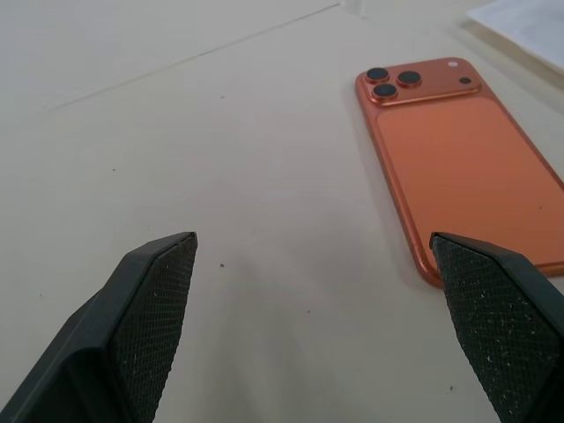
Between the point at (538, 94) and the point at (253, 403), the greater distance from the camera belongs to the point at (538, 94).
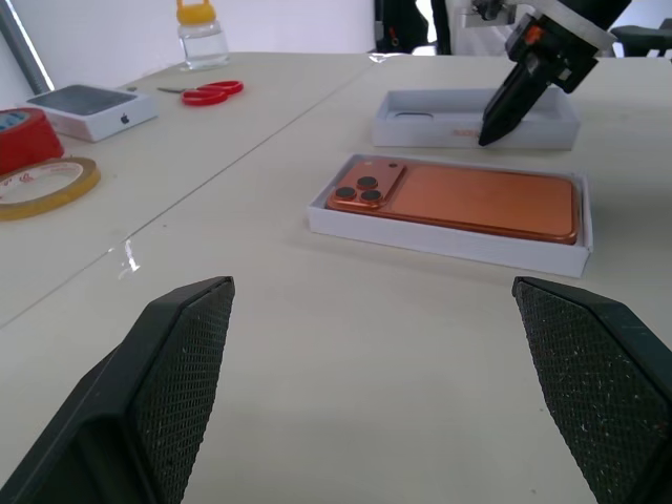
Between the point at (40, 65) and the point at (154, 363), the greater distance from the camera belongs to the point at (40, 65).
